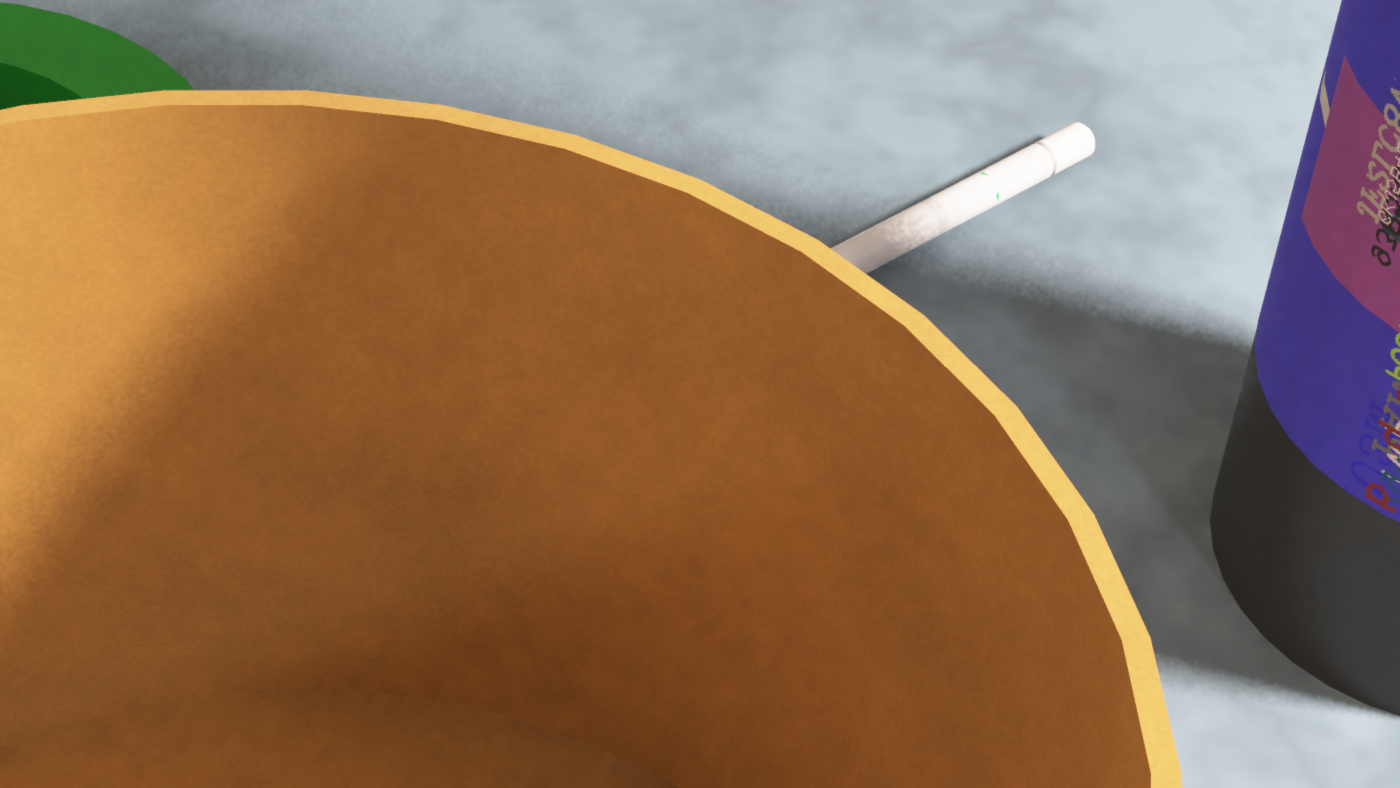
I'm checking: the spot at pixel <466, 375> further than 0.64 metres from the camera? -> No.
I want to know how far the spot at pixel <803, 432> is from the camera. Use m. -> 0.315
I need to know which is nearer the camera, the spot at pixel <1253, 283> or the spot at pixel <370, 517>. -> spot at pixel <370, 517>
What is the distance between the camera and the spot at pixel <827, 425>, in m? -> 0.310
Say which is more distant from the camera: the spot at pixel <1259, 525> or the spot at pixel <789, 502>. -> spot at pixel <1259, 525>
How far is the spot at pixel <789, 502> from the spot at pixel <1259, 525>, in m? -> 0.109
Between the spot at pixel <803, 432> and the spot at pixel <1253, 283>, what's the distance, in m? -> 0.183
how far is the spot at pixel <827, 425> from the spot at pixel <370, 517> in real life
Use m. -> 0.084
